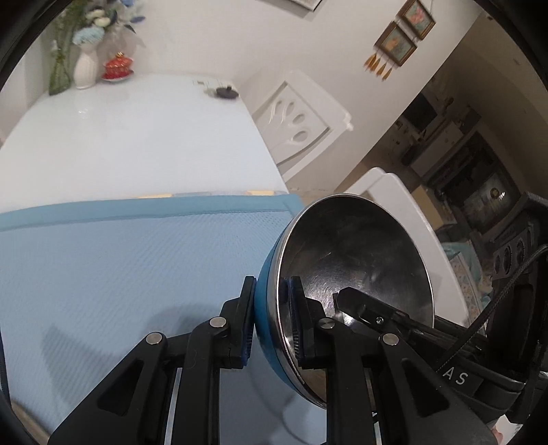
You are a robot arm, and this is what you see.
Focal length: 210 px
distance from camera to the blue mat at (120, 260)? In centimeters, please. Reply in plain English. Estimated at 20.4 cm.
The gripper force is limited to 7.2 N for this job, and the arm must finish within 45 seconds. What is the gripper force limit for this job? 7.2 N.
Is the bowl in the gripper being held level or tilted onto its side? The bowl is tilted onto its side.
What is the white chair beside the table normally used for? Sitting on.
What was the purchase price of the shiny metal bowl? The photo cannot show that.
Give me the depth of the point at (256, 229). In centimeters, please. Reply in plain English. 31.4 cm.
